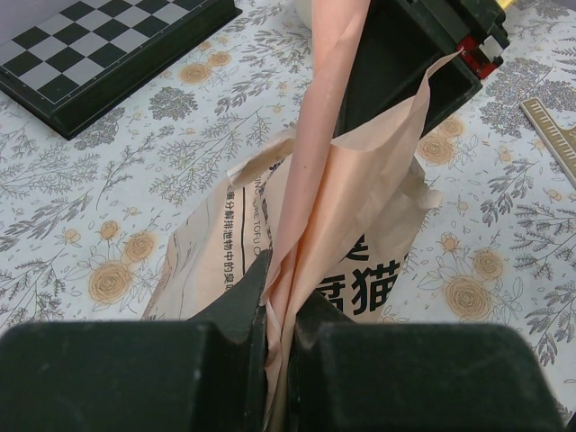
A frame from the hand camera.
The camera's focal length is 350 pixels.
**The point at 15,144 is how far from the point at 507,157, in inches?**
Straight line: 22.2 inches.

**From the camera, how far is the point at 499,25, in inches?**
Looks like 5.8 inches.

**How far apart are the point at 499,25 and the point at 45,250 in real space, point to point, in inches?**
Best guess: 15.5 inches.

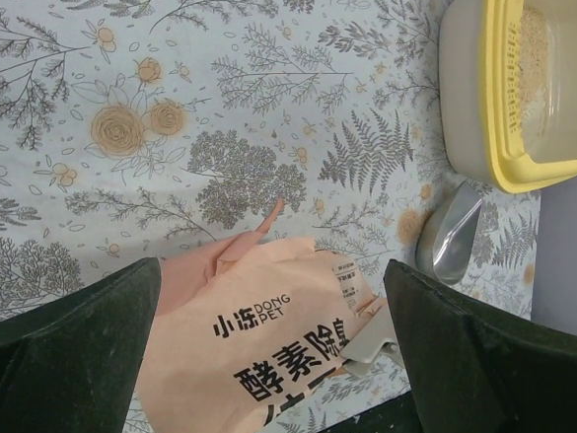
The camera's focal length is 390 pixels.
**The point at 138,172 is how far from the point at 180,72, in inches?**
Straight line: 3.6 inches.

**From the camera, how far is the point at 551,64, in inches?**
Looks like 26.4 inches.

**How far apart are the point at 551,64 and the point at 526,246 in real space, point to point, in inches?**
Best guess: 12.4 inches.

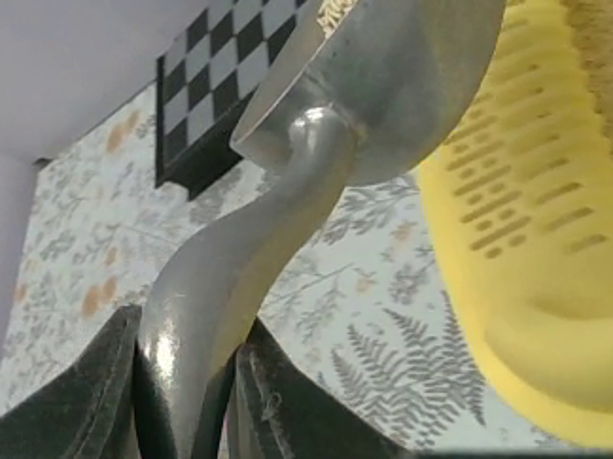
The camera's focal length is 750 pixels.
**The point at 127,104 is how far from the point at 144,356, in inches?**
Straight line: 30.7 inches.

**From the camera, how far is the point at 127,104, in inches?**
Looks like 33.6 inches.

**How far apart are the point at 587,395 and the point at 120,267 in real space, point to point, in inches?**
Best guess: 22.1 inches.

